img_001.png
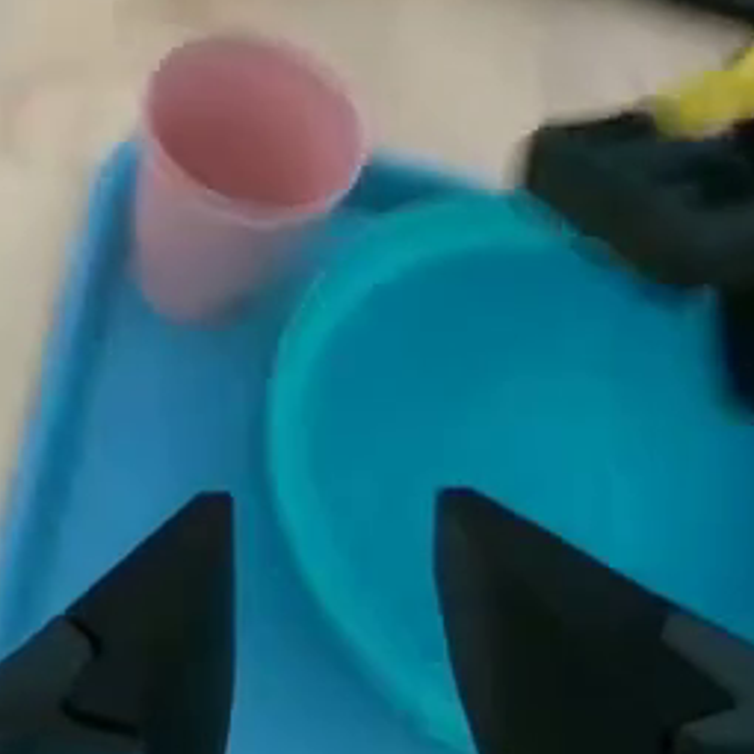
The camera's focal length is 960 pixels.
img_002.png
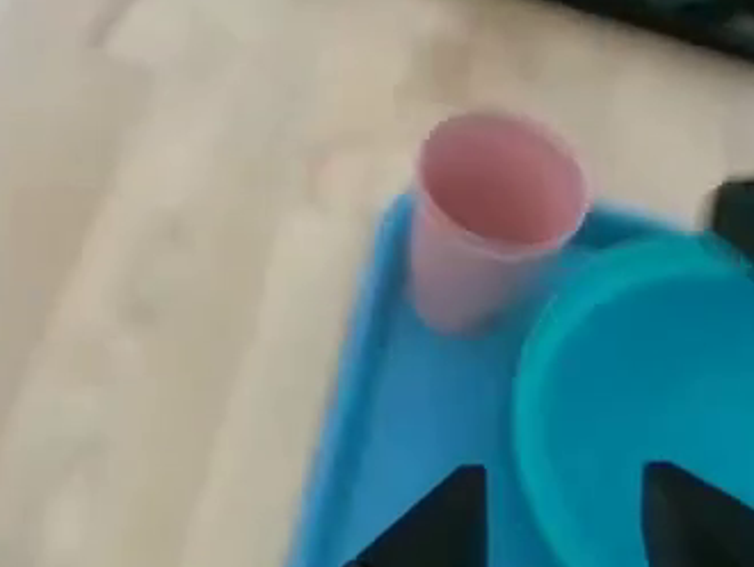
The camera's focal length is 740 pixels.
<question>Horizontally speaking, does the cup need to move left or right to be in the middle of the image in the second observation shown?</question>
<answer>Left</answer>
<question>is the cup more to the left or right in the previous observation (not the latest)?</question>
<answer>Left</answer>
